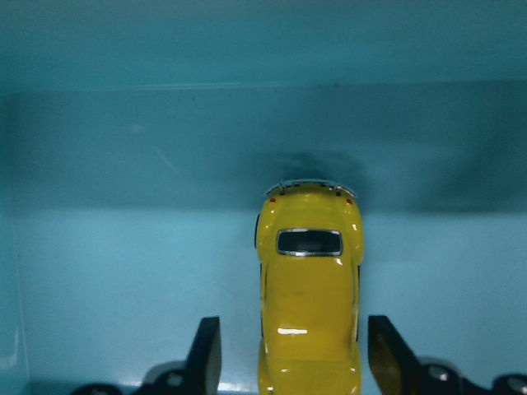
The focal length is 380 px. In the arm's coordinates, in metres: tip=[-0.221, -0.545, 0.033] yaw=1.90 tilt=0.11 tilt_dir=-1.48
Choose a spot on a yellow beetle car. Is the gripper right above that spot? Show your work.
Yellow beetle car: at (308, 236)
Where the gripper would land: (293, 335)
Error right in the image ≈ 0.007 m
Error up in the image ≈ 0.042 m
Image right, in the arm's axes = (cos(yaw), sin(yaw)) = (cos(1.90), sin(1.90)) = (-0.323, 0.946)
Image up, in the arm's axes = (-sin(yaw), cos(yaw)) = (-0.946, -0.323)
Move = error right × image right + error up × image up = 0.007 × (-0.323, 0.946) + 0.042 × (-0.946, -0.323) = (-0.042, -0.007) m
Goal = tip + move = (-0.221, -0.545) + (-0.042, -0.007) = (-0.263, -0.552) m
Distance to move = √((-0.042)² + (-0.007)²) = 0.043 m
Lined up (within 0.02 m)? 0.043 ≥ 0.02, so no
